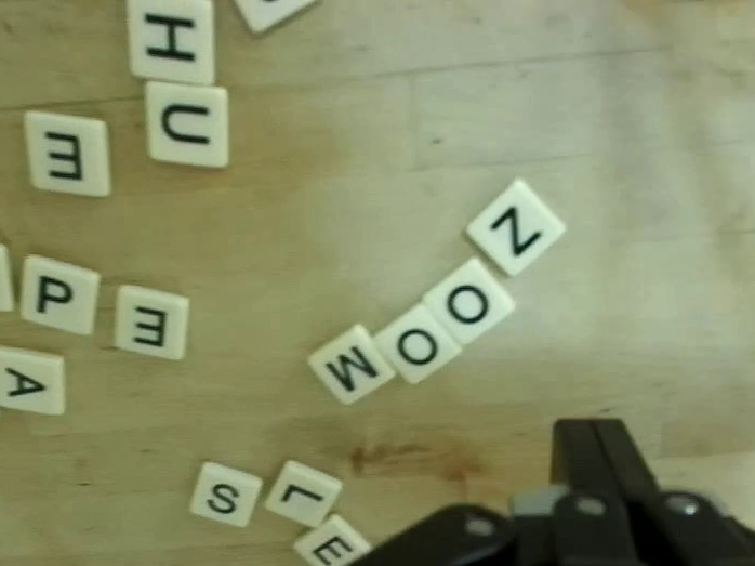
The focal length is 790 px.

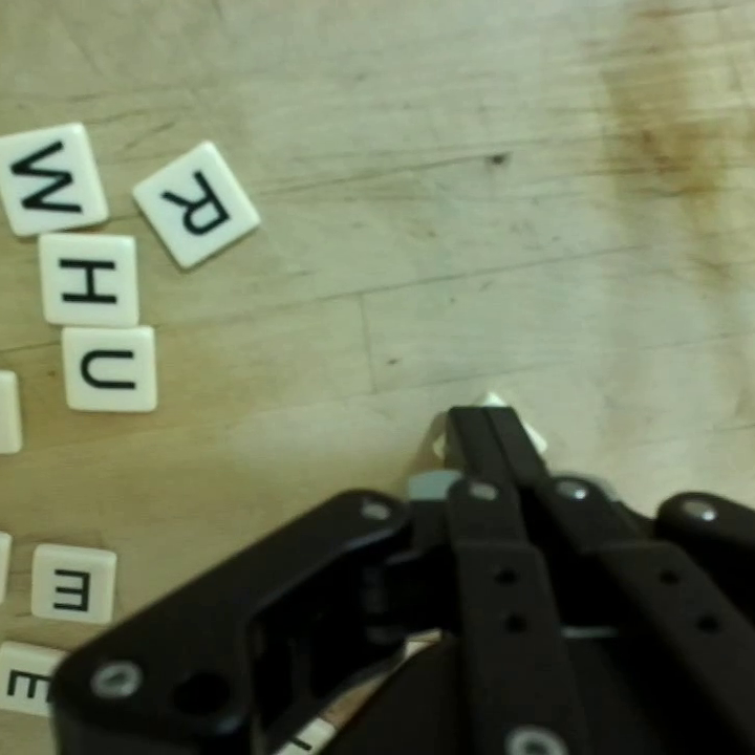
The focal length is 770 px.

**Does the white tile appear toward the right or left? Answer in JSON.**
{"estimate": "left"}

